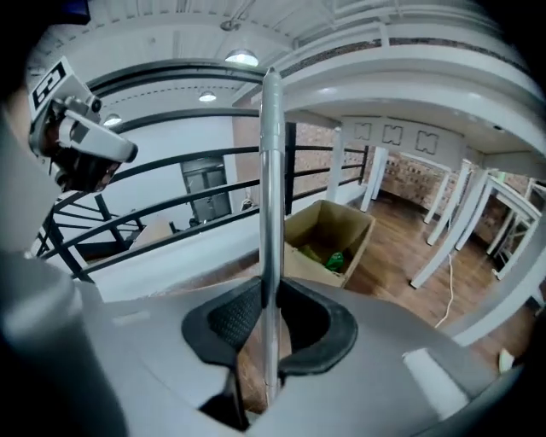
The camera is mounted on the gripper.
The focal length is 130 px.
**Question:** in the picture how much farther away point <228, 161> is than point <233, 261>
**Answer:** 446.5 cm

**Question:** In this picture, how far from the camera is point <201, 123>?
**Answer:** 372.2 cm

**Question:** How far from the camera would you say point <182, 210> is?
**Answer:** 462.8 cm

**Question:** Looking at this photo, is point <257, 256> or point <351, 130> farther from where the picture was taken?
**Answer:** Point <257, 256>

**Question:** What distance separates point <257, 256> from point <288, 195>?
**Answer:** 44.6 cm

